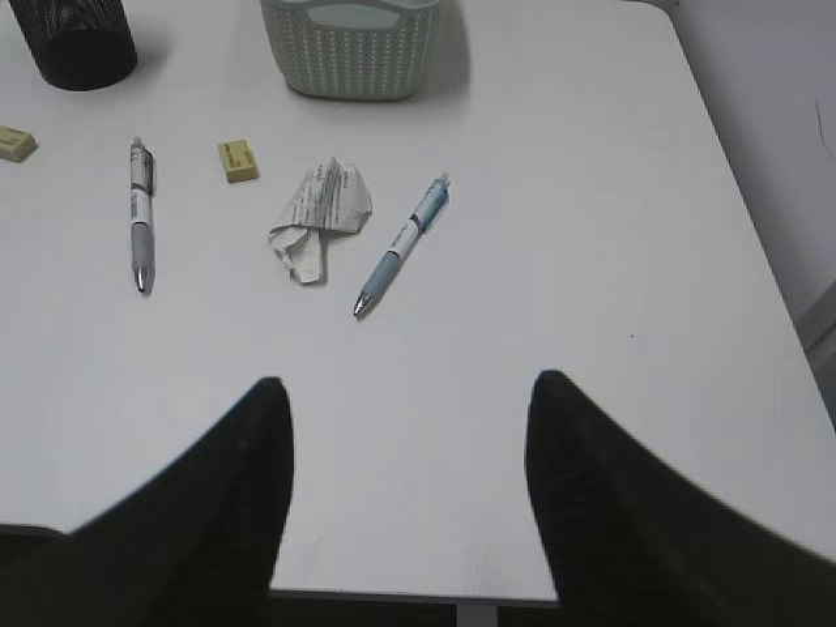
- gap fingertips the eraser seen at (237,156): 39.5 centimetres
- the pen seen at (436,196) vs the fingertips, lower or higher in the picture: higher
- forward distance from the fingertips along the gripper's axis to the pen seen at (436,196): 35.1 centimetres
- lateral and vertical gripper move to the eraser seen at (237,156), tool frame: 12.3 centimetres left, 3.3 centimetres down
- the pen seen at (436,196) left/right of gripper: right
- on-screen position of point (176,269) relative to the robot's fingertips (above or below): above
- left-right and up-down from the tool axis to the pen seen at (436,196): 2.3 centimetres right, 5.8 centimetres down
